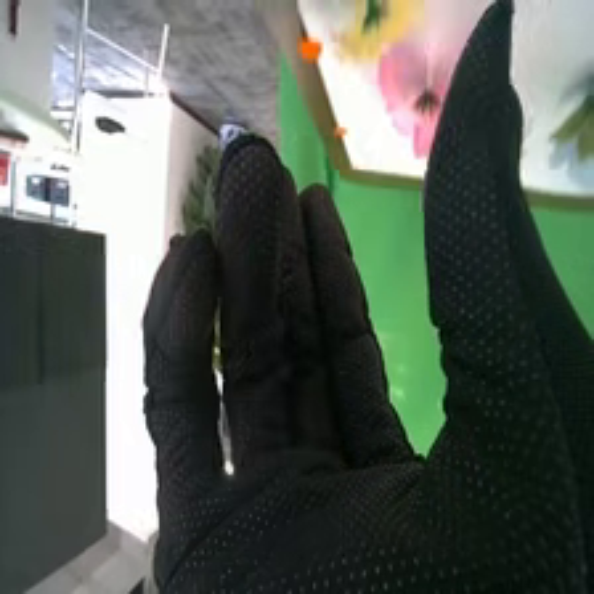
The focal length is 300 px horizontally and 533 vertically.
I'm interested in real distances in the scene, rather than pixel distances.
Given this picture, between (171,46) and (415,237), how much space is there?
1.782 meters

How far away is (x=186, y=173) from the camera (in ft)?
9.590

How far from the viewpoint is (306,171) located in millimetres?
1307

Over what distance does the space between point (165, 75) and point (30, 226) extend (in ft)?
7.178

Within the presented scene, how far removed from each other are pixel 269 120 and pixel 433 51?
8.936ft

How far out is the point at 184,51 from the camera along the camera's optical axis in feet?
6.752

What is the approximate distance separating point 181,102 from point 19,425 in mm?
2600

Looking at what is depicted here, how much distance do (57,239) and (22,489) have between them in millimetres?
239

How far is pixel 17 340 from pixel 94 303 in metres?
0.120

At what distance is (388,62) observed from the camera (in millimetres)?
186

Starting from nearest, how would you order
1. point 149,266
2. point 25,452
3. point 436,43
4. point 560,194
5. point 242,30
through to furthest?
1. point 436,43
2. point 560,194
3. point 25,452
4. point 242,30
5. point 149,266

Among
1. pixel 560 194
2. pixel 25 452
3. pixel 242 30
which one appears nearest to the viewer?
pixel 560 194

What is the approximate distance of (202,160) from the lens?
304.0 centimetres

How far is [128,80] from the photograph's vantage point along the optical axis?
251.3cm

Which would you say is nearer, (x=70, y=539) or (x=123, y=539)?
(x=70, y=539)

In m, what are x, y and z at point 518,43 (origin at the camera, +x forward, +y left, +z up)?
(0.158, -0.116, 0.075)

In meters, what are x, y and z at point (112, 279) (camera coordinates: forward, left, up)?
(2.839, 1.786, 0.082)

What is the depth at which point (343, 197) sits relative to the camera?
1.296m

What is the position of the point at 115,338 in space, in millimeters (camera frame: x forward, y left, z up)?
(2876, 1783, -234)

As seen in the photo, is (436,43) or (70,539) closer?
(436,43)

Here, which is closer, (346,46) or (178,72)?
(346,46)

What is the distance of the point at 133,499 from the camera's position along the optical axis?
113.50 inches

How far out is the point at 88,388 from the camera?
57.6 cm
